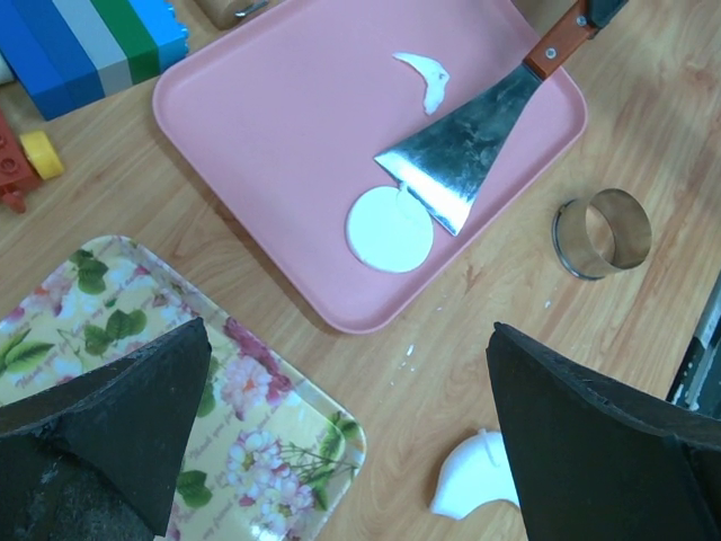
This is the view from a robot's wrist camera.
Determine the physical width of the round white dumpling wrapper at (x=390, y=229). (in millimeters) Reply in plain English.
From the image, the width of the round white dumpling wrapper at (x=390, y=229) is estimated at 65 millimeters.
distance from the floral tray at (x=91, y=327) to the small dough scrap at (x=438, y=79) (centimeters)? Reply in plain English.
The distance of the floral tray at (x=91, y=327) from the small dough scrap at (x=438, y=79) is about 31.0 centimeters.
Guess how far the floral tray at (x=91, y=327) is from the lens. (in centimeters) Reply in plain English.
The z-distance from the camera to the floral tray at (x=91, y=327) is 28.4 centimeters.
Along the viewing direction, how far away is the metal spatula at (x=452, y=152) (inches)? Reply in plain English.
The estimated depth of the metal spatula at (x=452, y=152) from the camera is 14.6 inches.
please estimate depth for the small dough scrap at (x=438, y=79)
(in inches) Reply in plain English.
The small dough scrap at (x=438, y=79) sits 15.4 inches from the camera.
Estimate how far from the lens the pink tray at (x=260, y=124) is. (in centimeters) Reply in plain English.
From the lens, the pink tray at (x=260, y=124) is about 33.9 centimeters away.
